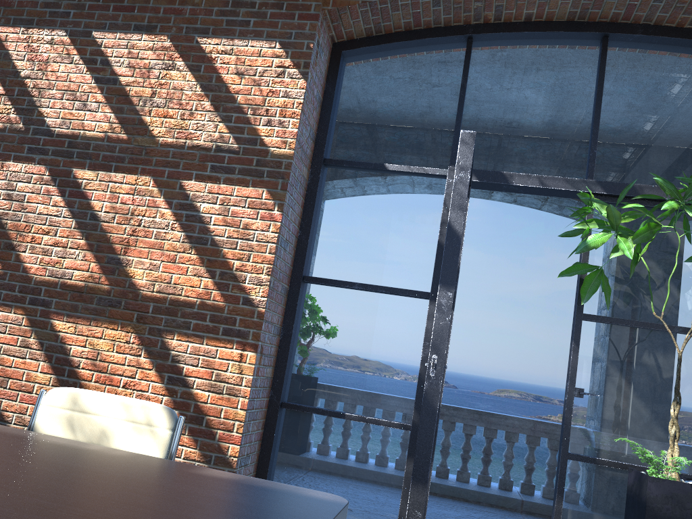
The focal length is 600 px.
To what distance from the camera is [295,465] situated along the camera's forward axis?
3.80m

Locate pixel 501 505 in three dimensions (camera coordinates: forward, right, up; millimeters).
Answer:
(6243, 1624, -2312)

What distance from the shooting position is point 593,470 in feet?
11.5

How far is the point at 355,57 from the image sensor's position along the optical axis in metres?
4.22

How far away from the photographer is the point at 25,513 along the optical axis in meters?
1.02

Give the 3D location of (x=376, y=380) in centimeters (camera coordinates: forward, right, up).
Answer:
(380, 19, -61)

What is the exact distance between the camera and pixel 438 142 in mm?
4004

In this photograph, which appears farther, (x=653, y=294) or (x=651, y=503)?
(x=653, y=294)

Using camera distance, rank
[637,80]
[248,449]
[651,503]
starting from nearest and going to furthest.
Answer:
1. [651,503]
2. [248,449]
3. [637,80]

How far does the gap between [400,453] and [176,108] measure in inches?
103

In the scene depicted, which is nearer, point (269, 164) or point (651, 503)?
point (651, 503)

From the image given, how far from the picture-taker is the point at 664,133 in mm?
3757

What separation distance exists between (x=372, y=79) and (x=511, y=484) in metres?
4.76

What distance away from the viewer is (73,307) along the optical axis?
3.73 metres

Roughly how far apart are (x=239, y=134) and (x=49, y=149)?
1318 mm

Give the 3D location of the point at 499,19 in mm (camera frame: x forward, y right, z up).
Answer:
(3956, 1016, 1745)

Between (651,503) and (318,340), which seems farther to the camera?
(318,340)

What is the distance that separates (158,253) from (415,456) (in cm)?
198

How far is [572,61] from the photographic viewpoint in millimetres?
3941

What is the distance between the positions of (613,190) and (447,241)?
135cm

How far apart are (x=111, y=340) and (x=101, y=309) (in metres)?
0.21

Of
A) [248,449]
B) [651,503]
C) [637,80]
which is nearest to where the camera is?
[651,503]

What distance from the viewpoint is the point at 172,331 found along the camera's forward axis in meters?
3.59
